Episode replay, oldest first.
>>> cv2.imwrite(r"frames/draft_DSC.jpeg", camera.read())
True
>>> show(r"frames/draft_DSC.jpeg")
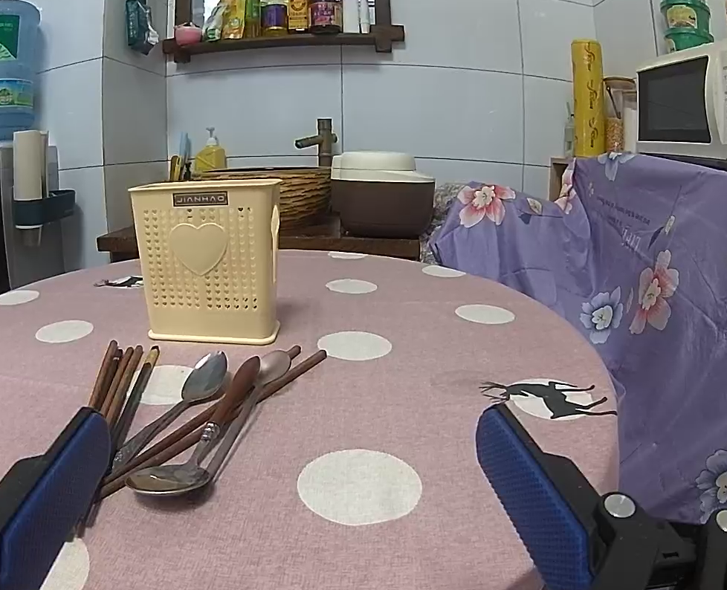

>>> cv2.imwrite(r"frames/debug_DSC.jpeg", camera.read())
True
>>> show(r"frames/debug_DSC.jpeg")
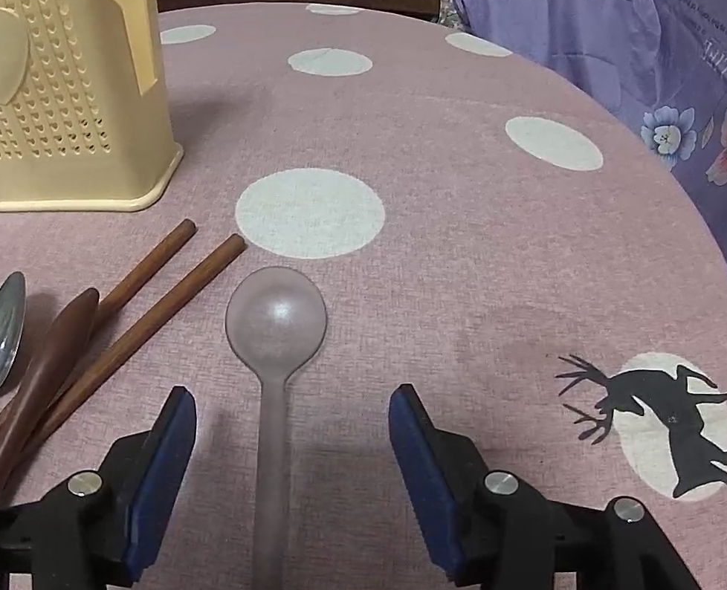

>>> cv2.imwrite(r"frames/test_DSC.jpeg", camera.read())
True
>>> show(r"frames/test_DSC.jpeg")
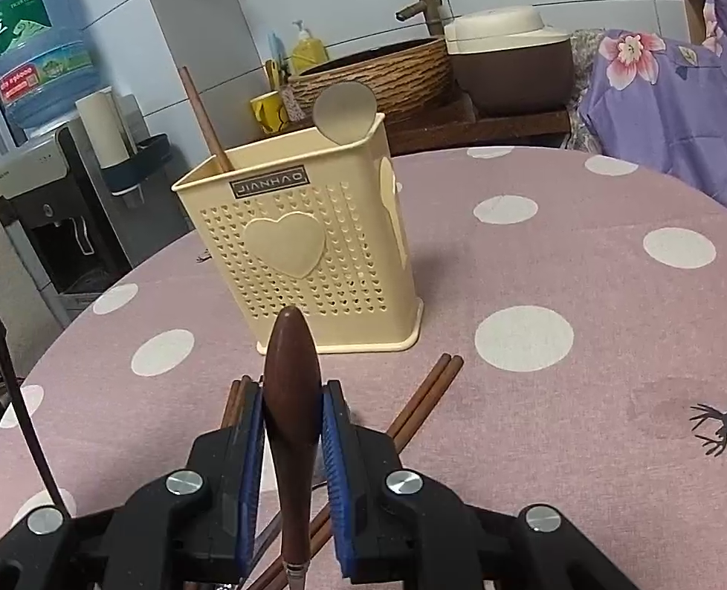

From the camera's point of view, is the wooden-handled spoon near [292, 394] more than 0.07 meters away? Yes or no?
Yes

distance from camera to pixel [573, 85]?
Around 0.71 meters

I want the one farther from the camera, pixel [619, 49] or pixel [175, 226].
Pixel [175, 226]

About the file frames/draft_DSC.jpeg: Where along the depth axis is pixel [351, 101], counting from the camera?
Around 1.35 meters

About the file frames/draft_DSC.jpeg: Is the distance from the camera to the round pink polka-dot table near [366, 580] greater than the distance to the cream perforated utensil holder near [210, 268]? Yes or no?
No

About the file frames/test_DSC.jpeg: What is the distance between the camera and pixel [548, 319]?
Around 0.31 meters

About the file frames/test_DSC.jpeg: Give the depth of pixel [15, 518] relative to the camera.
Around 0.25 meters

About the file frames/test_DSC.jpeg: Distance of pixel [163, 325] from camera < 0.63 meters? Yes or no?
Yes

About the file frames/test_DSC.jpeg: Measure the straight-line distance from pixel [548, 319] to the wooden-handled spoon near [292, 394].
Around 0.25 meters

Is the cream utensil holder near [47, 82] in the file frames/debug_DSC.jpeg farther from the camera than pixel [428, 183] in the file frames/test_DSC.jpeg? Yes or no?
No

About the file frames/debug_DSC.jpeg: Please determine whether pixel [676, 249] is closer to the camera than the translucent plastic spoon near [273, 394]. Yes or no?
No

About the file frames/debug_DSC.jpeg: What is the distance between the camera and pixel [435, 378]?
Around 0.16 meters

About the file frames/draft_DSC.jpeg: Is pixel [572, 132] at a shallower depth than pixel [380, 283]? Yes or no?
No

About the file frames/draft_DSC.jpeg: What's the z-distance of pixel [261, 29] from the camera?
Around 1.21 meters

